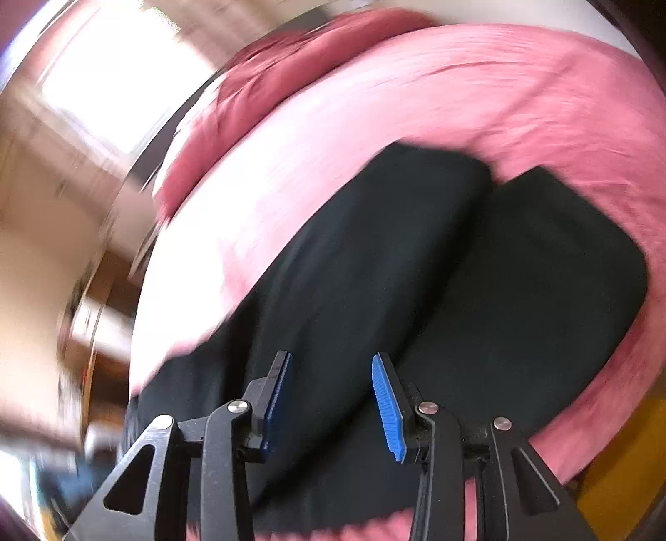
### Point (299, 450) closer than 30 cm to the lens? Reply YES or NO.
YES

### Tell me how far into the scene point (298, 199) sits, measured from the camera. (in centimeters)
34.7 cm or so.

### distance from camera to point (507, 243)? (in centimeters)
15.8 cm or so.

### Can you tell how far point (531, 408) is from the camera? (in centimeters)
The camera is 10.5 cm from point (531, 408).

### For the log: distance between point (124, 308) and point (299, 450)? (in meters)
Around 2.508 m, point to point.

